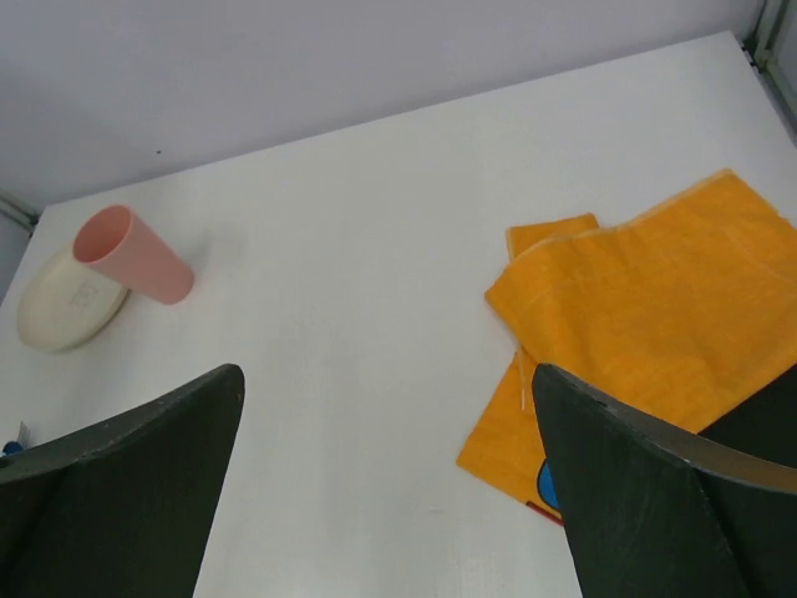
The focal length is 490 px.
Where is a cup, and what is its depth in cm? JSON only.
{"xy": [131, 256], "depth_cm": 56.8}
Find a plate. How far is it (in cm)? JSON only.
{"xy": [69, 303], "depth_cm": 72.7}
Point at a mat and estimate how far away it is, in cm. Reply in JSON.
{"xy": [635, 310], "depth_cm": 43.7}
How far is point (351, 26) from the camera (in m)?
0.599
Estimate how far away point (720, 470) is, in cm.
7.2
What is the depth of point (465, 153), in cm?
62.4
